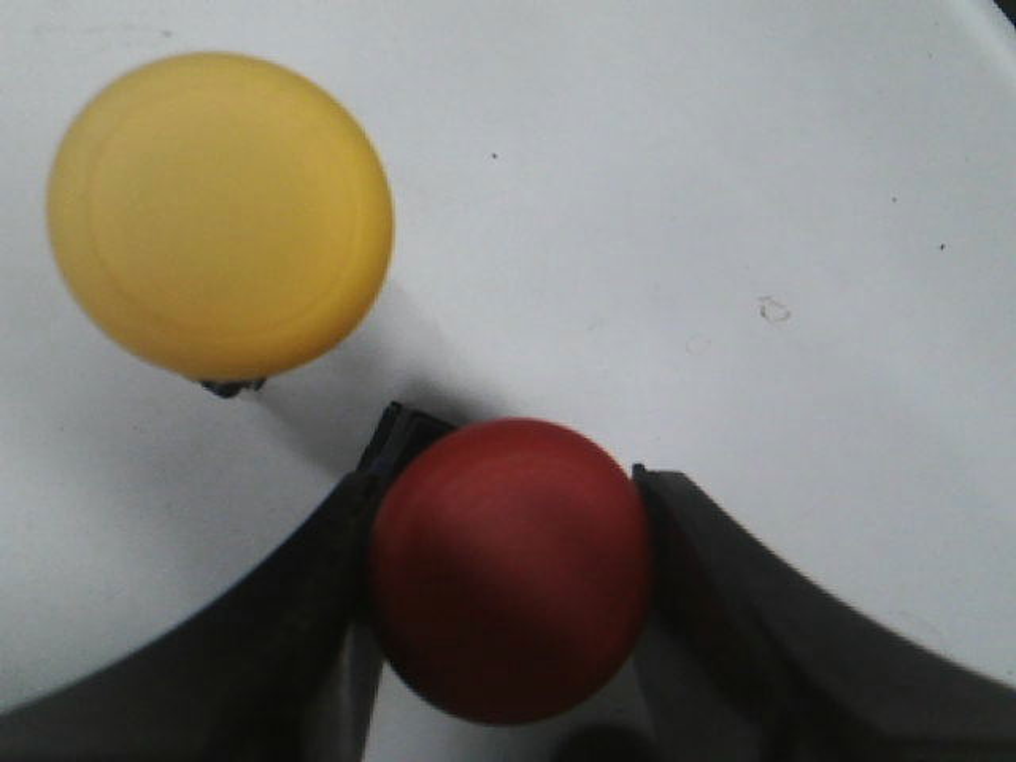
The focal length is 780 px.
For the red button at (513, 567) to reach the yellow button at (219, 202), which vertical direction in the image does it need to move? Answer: up
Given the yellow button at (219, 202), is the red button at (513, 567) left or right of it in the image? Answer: right
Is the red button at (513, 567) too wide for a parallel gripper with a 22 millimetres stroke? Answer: yep
